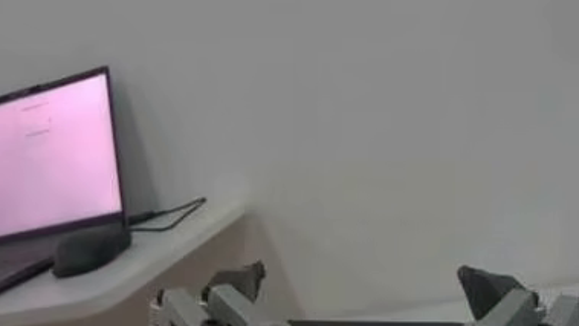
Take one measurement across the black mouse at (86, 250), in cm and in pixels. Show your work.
True size ~ 8.8 cm
Opposite edges: (54, 260), (130, 239)
Size in the image = sqrt((130 - 54)**2 + (260 - 239)**2) = 79 px
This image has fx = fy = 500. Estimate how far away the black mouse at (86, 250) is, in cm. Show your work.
Distance from the camera = focal length * true size / size in the image = 500 * 8.8 / 79 = 55.7 cm
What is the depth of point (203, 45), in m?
0.755
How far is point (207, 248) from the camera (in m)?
0.801
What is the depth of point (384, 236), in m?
0.736
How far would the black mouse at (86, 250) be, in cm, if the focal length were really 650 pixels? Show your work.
Distance from the camera = focal length * true size / size in the image = 650 * 8.8 / 79 = 72.4 cm
